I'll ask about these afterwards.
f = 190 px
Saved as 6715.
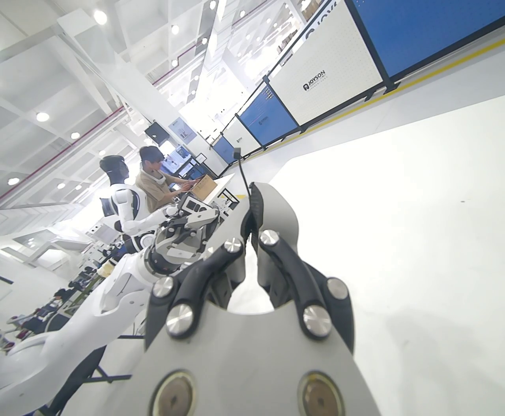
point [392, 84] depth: 1.96 meters
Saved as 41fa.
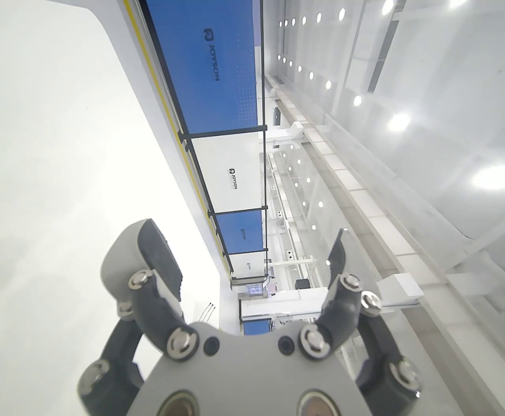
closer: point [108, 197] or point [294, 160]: point [108, 197]
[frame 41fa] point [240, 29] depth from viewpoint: 1.48 meters
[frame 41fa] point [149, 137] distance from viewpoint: 0.39 meters
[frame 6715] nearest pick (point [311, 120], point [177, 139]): point [311, 120]
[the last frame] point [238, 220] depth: 2.84 meters
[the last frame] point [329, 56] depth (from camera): 4.34 meters
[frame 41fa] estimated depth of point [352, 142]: 4.07 meters
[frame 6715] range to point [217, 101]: 5.91 meters
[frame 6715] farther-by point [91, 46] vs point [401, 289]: 2.97 meters
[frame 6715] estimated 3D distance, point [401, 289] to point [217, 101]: 6.78 meters
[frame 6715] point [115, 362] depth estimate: 2.10 meters
